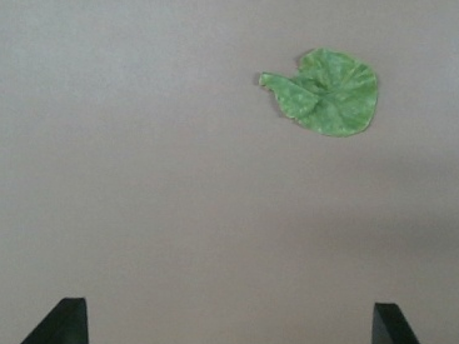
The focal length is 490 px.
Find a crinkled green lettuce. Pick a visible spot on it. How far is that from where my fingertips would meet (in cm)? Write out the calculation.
Where the fingertips would meet: pixel (231, 326), depth ≈ 16.4 cm
Crinkled green lettuce: pixel (330, 96), depth ≈ 60.9 cm
Forward = object depth − fingertip depth = 60.9 − 16.4 = 44.5 cm
Right of the fingertips ≈ 9.7 cm
Down from the fingertips ≈ -12.0 cm
Straight-line distance = √(forward² + right² + down²) = √(44.5² + 9.7² + (-12.0)²) = 47.1 cm
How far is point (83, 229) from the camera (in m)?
0.63
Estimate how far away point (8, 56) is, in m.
0.61
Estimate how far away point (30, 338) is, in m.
0.12
